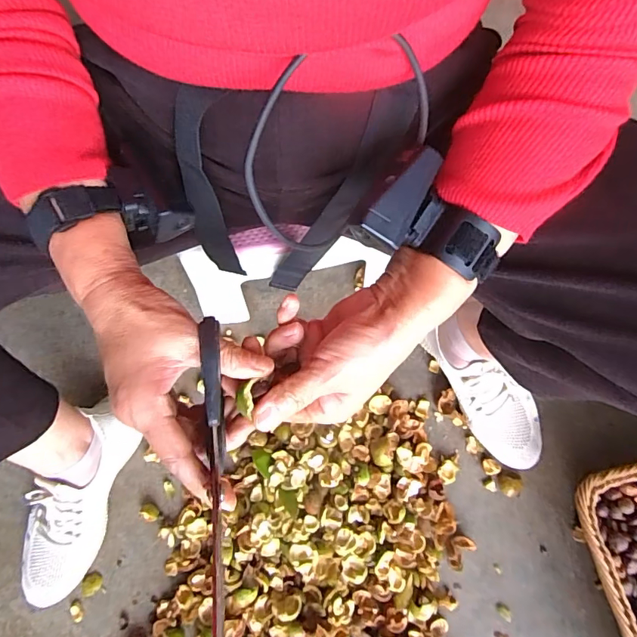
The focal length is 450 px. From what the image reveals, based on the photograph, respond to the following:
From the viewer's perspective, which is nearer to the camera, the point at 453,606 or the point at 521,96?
the point at 521,96

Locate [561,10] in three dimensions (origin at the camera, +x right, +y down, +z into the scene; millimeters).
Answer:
(136, -173, 243)

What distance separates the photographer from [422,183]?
0.28 metres

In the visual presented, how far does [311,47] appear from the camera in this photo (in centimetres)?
22.1

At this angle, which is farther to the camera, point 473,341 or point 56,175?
point 473,341

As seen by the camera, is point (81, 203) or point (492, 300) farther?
point (492, 300)

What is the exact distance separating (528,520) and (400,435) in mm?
195

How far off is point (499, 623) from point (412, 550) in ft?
0.44

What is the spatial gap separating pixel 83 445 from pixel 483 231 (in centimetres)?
48.2

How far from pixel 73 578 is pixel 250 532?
0.736 feet

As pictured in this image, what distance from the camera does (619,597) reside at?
480 millimetres

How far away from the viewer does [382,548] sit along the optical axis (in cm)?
56.3

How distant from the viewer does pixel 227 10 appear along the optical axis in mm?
197

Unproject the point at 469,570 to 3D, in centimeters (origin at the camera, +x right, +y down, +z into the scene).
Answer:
(19.0, 31.5, 57.5)

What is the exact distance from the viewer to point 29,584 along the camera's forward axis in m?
0.54

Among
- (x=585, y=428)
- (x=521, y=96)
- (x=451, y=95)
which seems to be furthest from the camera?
(x=585, y=428)

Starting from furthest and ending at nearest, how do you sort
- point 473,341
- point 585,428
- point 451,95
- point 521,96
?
point 585,428 > point 473,341 > point 451,95 > point 521,96

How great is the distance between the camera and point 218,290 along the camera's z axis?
550 millimetres

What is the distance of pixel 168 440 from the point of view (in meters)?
0.26

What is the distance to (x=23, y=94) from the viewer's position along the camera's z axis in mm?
270

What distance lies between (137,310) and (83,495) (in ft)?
1.20

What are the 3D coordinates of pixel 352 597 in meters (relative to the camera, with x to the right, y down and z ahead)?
(0.042, 0.334, 0.552)

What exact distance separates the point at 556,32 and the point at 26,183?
33.1 cm
